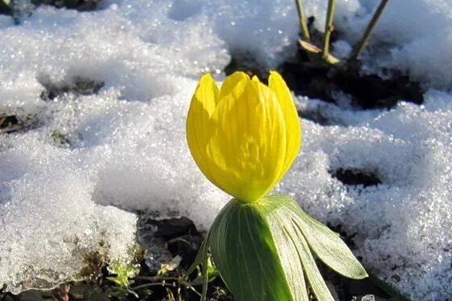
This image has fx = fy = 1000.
The yellow flower @ <244, 132> measures 20 millimeters across.
The distance between the lens and the plant sprout @ <273, 223> is 187 millimeters.
